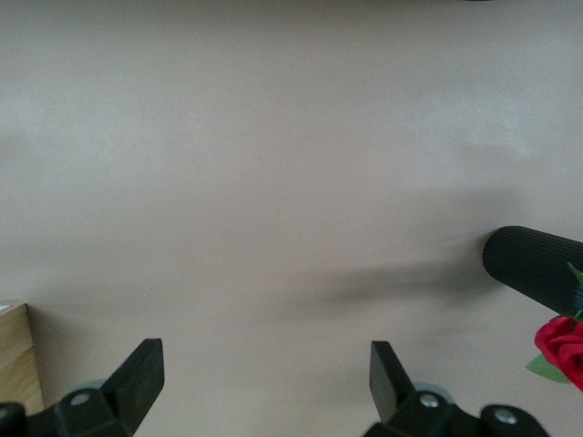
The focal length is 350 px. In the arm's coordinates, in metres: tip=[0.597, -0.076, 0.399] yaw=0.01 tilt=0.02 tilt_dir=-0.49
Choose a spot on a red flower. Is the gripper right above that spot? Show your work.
Red flower: at (559, 339)
Where the gripper would land: (280, 226)
Gap right in the image ≈ 0.198 m
Gap up in the image ≈ -0.036 m
Image right, in the arm's axes = (cos(yaw), sin(yaw)) = (cos(0.01), sin(0.01)) = (1.000, 0.010)
Image up, in the arm's axes = (-sin(yaw), cos(yaw)) = (-0.010, 1.000)
Move = gap right · image right + gap up · image up = 0.198 · (1.000, 0.010) + (-0.036) · (-0.010, 1.000) = (0.198, -0.034) m
Goal = tip + move = (0.597, -0.076) + (0.198, -0.034) = (0.795, -0.110) m
Distance to move = √(0.198² + (-0.034)²) = 0.201 m
Lined up (within 0.02 m)? 0.201 ≥ 0.02, so no
